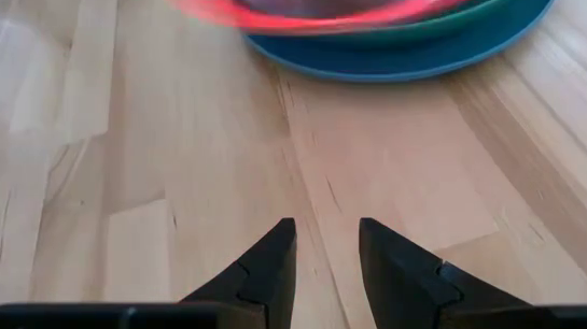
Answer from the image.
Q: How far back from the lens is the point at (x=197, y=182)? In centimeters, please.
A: Looking through the camera, the point at (x=197, y=182) is about 23.3 centimeters away.
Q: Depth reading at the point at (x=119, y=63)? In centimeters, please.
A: The point at (x=119, y=63) appears at a camera distance of 31.9 centimeters.
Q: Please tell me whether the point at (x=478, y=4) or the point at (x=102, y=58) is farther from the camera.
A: Between the point at (x=102, y=58) and the point at (x=478, y=4), the one that lies farther from the camera is the point at (x=102, y=58).
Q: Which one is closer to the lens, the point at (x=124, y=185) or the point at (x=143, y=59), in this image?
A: Comparing the point at (x=124, y=185) and the point at (x=143, y=59), the smaller distance from the camera belongs to the point at (x=124, y=185).
